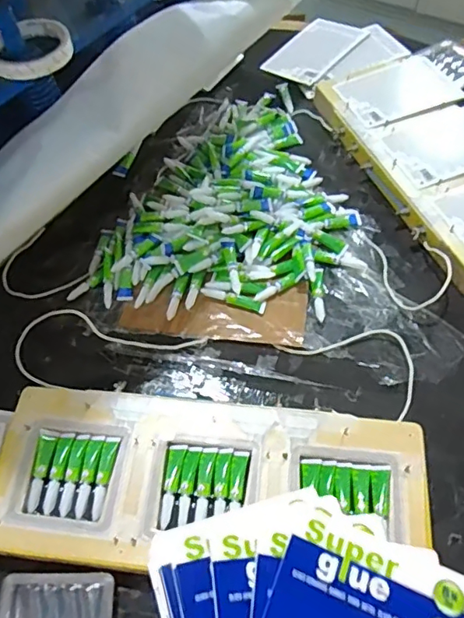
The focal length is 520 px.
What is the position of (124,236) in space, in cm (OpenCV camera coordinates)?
(-14.6, -9.8, 69.6)

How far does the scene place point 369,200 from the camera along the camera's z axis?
74.4 cm

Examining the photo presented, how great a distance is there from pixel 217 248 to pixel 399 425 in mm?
306

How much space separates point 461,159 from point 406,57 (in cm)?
25.5

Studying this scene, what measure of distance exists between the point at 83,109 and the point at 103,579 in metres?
0.497

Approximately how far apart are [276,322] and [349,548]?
0.348 m

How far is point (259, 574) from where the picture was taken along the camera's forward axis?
309 millimetres

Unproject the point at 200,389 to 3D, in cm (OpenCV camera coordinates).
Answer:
(-3.7, 9.3, 59.1)

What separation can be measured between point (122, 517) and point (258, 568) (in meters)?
0.216

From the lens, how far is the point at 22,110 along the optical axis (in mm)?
574

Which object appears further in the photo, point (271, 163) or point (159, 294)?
point (271, 163)

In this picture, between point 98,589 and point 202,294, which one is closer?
point 98,589

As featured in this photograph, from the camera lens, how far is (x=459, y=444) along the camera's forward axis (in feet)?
1.807

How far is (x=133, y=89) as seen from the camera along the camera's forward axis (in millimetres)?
599

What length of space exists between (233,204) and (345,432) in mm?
339

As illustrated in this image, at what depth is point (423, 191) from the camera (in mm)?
698

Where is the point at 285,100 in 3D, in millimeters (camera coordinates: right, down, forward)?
(87, -341, 863)

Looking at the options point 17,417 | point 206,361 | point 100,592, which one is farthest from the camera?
point 206,361

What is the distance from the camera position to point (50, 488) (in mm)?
504

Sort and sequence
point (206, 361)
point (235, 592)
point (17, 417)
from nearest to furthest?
point (235, 592) → point (17, 417) → point (206, 361)

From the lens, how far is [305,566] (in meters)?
0.308

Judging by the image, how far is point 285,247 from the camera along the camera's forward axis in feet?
2.212

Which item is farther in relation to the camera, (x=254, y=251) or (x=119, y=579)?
(x=254, y=251)
